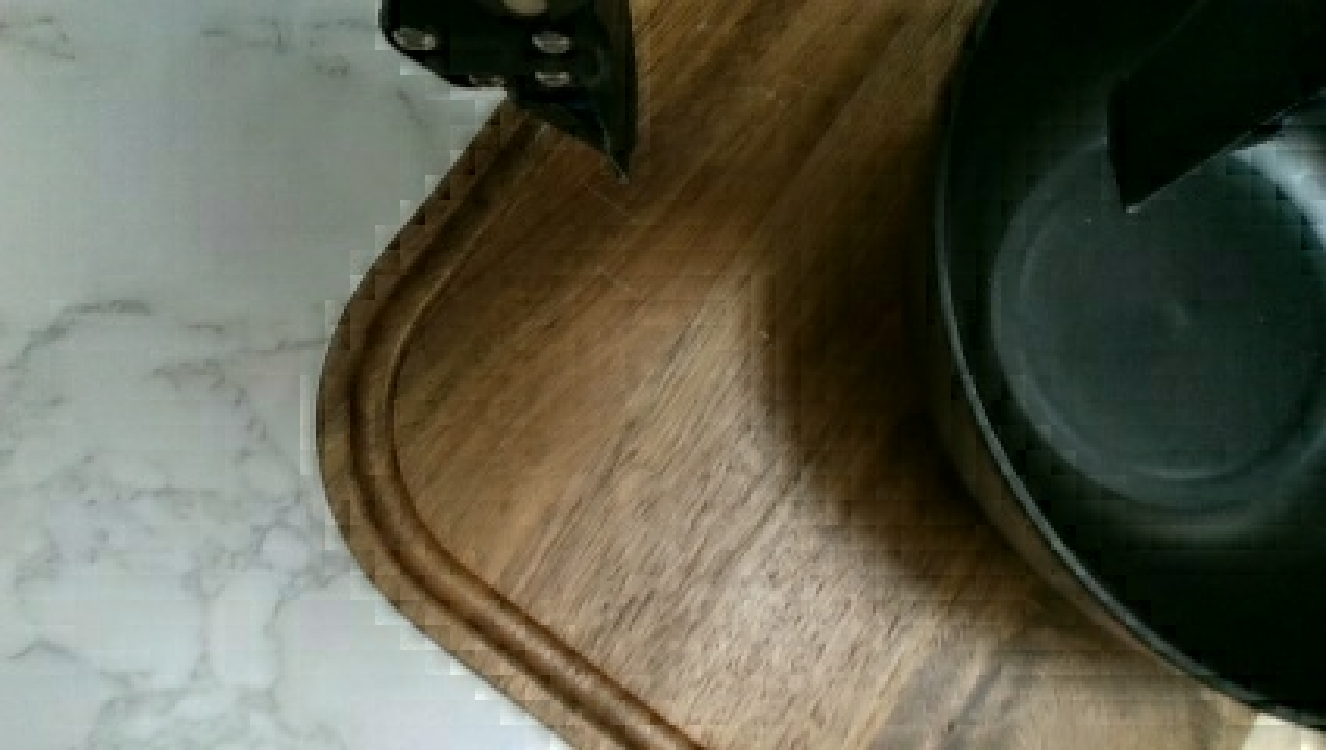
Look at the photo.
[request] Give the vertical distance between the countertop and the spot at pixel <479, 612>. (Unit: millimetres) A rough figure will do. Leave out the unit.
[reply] 15
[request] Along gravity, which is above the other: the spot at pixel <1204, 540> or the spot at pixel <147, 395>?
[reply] spot at pixel <1204, 540>
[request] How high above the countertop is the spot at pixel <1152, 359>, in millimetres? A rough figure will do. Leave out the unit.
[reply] 17
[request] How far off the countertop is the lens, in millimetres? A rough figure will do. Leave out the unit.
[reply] 232
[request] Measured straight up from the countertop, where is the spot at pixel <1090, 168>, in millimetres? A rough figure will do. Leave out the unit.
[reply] 19
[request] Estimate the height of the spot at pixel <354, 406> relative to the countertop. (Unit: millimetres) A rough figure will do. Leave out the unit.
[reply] 15
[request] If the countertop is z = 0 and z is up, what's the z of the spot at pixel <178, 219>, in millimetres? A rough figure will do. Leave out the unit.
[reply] 0
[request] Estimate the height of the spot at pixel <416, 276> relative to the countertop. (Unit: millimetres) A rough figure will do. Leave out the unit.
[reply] 15
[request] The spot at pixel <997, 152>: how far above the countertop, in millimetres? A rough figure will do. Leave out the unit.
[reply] 32
